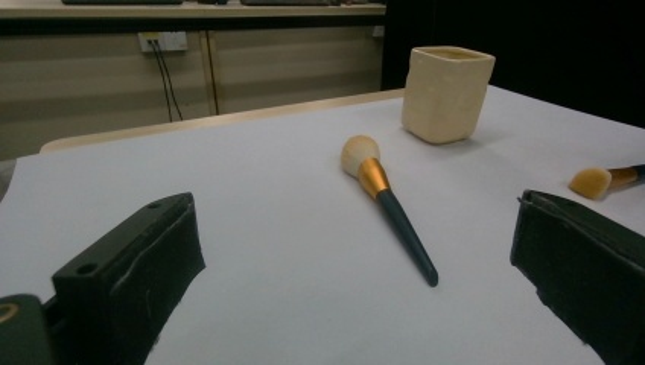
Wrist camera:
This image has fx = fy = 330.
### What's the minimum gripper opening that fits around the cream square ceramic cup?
97 mm

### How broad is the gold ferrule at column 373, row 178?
26 mm

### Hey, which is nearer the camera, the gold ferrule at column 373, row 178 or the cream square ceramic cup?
The gold ferrule

